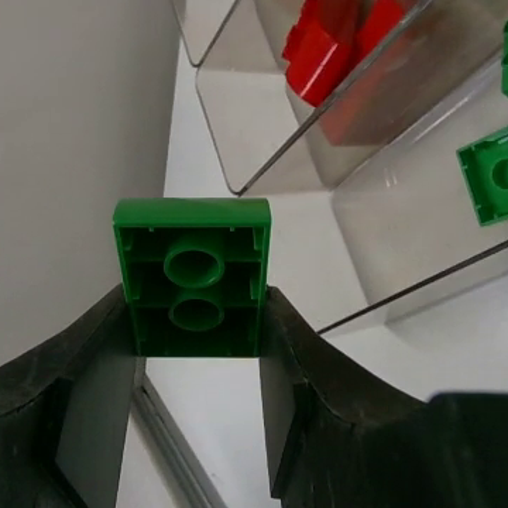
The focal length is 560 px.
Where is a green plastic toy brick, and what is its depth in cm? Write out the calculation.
Pixel: (194, 253)
Endpoints: (123, 277), (265, 277)
Size in pixels = 265 - 123 = 142 px
Actual size: about 3.0 cm
Depth = focal length * actual size / size in pixels = 560 * 3.0 / 142 = 11.8 cm
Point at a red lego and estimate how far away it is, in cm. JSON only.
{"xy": [322, 37], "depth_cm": 23.2}
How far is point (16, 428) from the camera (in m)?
0.06
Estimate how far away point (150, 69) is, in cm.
50.3
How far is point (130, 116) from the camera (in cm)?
51.4
